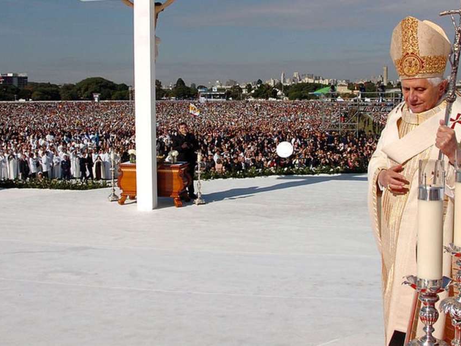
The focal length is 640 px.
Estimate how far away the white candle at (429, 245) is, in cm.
185.9
